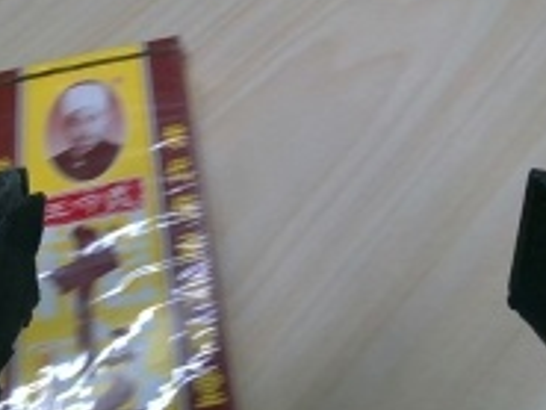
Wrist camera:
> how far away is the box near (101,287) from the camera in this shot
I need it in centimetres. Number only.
15.0
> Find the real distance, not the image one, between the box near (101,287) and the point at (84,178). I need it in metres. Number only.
0.031
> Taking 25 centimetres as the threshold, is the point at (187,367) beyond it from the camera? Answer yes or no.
No.
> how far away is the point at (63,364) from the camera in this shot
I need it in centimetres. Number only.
14.3
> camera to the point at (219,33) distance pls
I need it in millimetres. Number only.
215
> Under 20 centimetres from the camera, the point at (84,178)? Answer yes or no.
Yes.
